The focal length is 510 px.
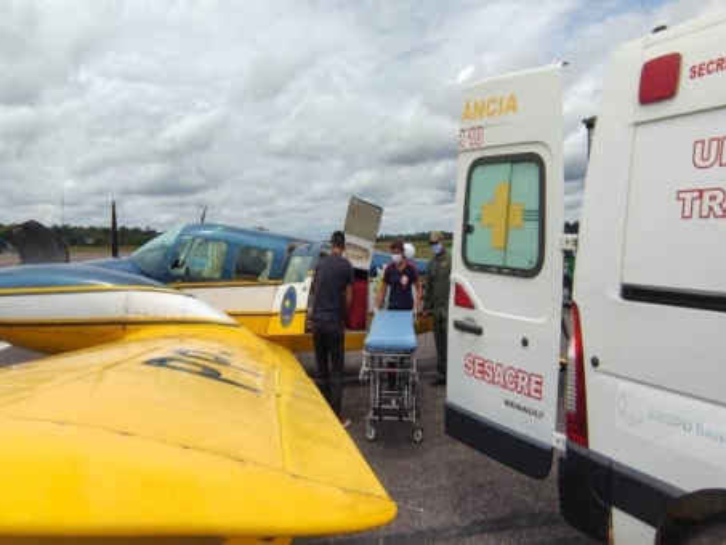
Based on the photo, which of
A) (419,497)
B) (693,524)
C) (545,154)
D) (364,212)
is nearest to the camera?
(693,524)

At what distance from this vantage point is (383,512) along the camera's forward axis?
5.71 feet

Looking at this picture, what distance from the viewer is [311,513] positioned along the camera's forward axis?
5.26ft

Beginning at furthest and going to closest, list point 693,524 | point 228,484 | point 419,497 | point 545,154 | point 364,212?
point 364,212 > point 419,497 > point 545,154 > point 693,524 > point 228,484

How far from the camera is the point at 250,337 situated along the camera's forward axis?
202 inches

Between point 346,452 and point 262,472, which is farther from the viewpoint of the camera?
point 346,452

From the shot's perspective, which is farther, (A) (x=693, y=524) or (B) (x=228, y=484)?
(A) (x=693, y=524)

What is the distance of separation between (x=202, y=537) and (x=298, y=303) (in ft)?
16.0

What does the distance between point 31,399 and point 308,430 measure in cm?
121

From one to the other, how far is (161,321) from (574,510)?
3671 mm

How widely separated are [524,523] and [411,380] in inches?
72.1

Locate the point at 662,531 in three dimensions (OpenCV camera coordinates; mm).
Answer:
(1155, 999, 1986)

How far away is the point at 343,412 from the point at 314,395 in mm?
2498

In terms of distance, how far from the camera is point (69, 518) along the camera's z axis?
135 centimetres

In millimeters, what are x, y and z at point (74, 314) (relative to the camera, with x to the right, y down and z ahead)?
(-2554, 377, 4443)

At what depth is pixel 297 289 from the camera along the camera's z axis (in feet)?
21.1

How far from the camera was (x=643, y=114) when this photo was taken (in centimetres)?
206

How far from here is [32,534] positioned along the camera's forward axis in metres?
1.32

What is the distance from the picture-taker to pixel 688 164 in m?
1.91

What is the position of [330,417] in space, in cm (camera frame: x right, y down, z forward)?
(-19, 84, 295)

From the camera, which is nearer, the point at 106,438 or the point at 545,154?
the point at 106,438

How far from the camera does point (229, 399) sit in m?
2.64

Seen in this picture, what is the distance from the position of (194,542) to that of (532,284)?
1948 mm
